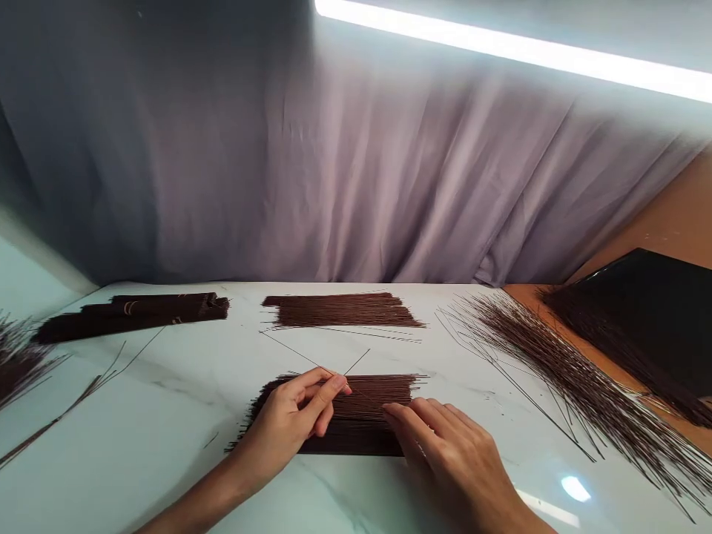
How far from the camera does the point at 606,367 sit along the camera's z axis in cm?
40.5

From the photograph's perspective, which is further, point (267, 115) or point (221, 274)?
point (221, 274)

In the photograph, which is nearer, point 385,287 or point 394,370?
point 394,370

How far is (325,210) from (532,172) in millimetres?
388

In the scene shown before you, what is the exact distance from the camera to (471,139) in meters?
0.38

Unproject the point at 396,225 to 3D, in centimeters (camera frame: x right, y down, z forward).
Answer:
(9.4, -12.7, 54.0)

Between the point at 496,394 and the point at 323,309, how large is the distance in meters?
0.34

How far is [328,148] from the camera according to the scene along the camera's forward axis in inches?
14.75

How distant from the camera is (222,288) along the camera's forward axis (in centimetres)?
58.0

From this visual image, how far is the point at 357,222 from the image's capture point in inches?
20.68

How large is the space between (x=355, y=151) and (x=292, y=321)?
45.7 cm

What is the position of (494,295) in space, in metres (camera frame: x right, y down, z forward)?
(0.343, 0.095, 0.594)

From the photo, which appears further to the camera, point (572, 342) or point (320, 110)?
point (572, 342)

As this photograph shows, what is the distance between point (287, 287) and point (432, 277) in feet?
1.29

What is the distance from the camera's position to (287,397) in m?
0.24

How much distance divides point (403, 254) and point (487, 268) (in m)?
0.22

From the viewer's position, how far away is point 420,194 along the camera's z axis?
0.51m

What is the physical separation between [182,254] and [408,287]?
56.5 cm

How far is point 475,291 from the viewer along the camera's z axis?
61.4 cm

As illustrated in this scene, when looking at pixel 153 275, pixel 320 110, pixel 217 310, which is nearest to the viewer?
pixel 320 110

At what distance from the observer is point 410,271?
1.997ft

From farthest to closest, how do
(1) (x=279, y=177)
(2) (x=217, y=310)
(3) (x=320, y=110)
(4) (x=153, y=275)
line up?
(4) (x=153, y=275) > (2) (x=217, y=310) > (1) (x=279, y=177) > (3) (x=320, y=110)

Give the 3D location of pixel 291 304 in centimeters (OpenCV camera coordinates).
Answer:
(-14.4, 11.3, 51.4)
